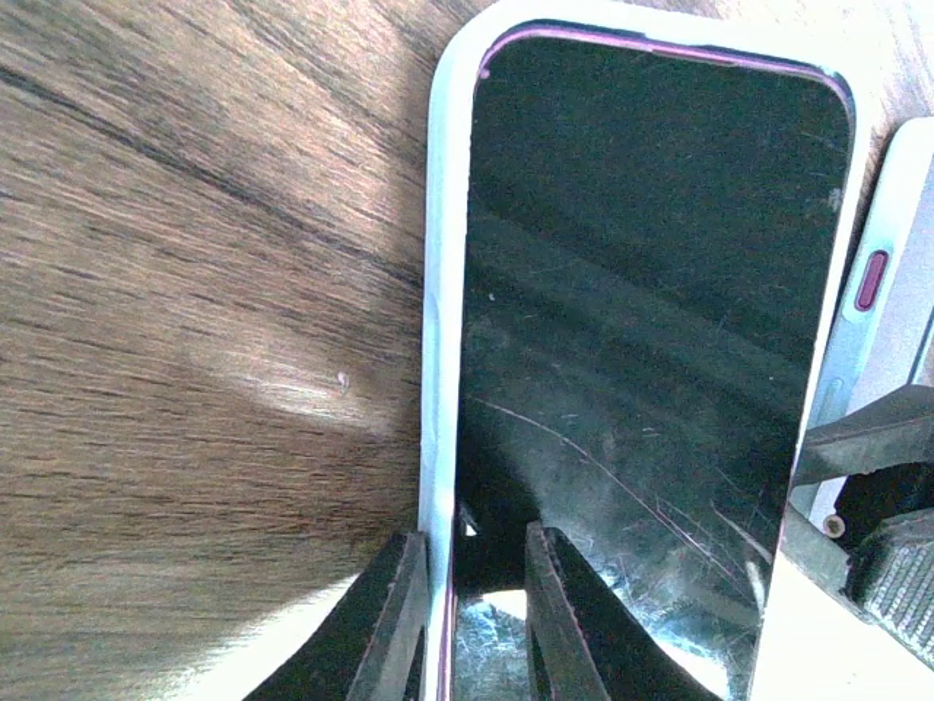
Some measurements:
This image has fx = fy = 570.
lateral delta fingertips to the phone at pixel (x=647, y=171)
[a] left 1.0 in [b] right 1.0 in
[b]
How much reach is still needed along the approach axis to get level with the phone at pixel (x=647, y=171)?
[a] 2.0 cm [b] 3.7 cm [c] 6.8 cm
[a]
